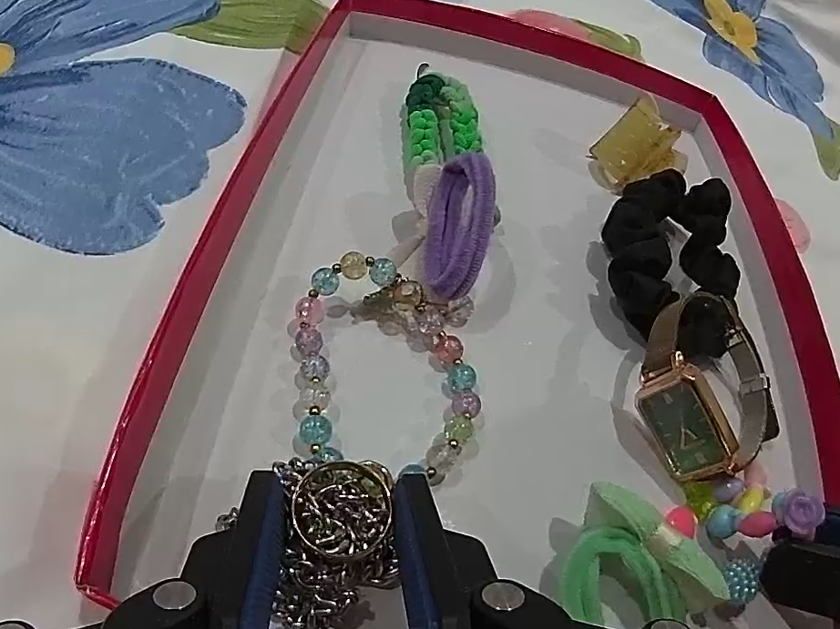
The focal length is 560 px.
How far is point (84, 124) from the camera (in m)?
0.182
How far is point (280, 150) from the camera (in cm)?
19.0
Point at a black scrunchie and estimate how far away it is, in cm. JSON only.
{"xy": [633, 235], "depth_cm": 17.6}
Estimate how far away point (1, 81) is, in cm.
18.8
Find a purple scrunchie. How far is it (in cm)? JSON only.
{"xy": [461, 223], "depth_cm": 16.8}
